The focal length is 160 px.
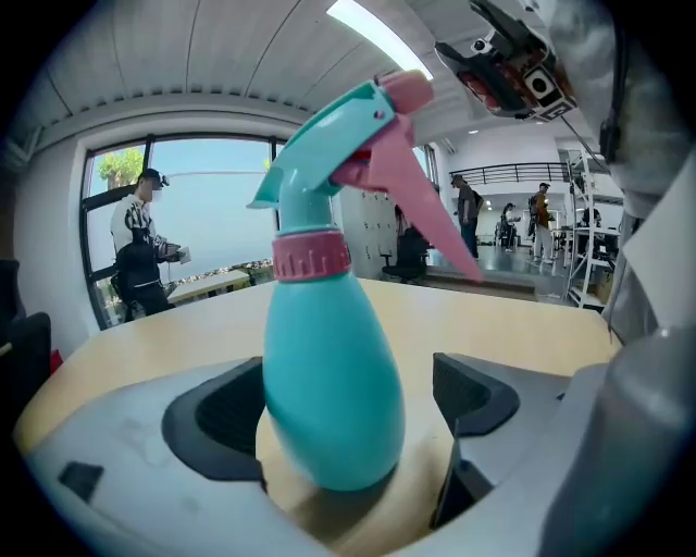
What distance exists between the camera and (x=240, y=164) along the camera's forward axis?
5.934 feet

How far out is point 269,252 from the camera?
2302 mm

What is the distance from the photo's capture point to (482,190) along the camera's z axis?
531.1 centimetres

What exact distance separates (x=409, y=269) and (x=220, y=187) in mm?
2808

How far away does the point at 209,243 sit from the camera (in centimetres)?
172.5

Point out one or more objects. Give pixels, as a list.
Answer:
- pink collar [311, 256]
- teal spray bottle [327, 380]

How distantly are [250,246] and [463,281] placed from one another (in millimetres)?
3164

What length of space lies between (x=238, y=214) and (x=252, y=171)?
69.5cm

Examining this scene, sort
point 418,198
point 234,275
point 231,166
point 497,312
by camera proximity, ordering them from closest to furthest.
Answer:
point 418,198, point 497,312, point 234,275, point 231,166

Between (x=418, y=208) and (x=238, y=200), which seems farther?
(x=238, y=200)

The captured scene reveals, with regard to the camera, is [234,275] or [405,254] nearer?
[234,275]

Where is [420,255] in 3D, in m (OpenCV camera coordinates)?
(1.030, -0.339, 2.335)

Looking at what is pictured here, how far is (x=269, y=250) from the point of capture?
7.540 feet

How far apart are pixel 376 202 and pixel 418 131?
5.551 ft

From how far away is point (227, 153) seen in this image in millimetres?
1648

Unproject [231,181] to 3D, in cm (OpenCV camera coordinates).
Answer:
(-165.8, -133.6, 177.3)

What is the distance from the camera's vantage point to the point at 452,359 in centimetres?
11.4

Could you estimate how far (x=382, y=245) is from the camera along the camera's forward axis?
275.0 cm
